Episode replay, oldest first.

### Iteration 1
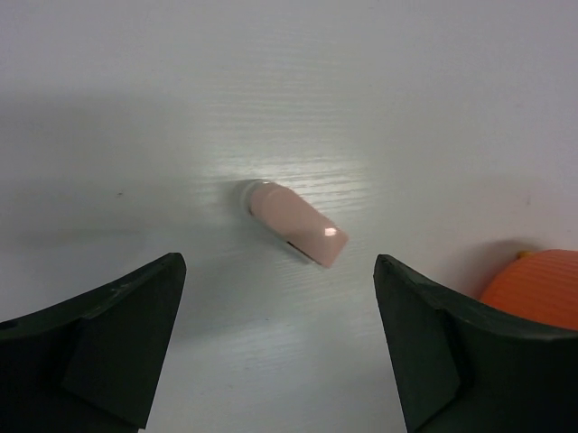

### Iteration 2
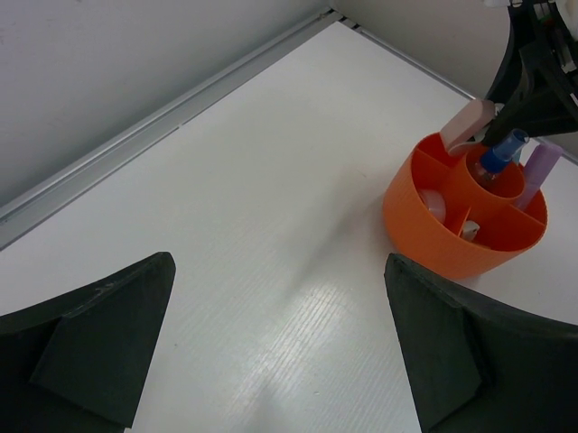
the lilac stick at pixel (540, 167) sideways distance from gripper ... 25cm to the right
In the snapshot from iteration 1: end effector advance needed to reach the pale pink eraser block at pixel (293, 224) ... 3cm
